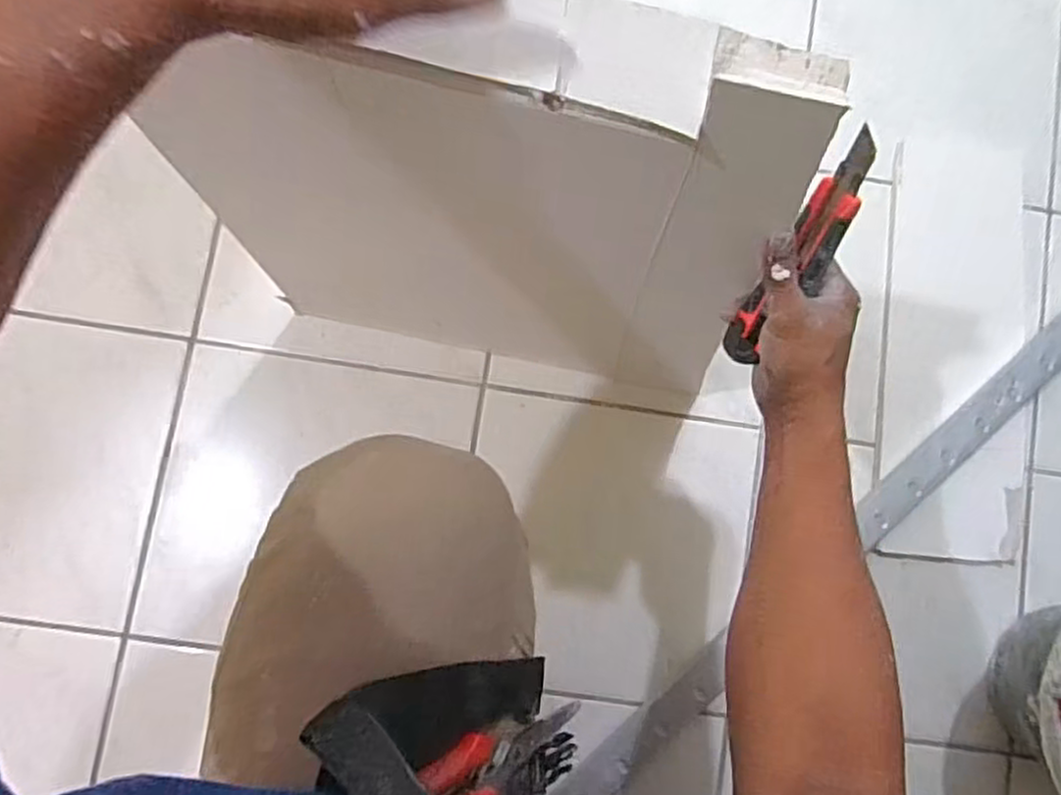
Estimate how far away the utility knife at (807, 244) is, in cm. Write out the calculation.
Opposite edges: (876, 146), (737, 364)
Real size parallel to the image plane ≈ 16.6 cm
Size in the image = √((876 − 737)² + (364 − 146)²) = 259 px
Focal length ≈ 730 px
Distance from the camera = focal length × real size / size in the image = 730 × 16.6 / 259 = 46.8 cm
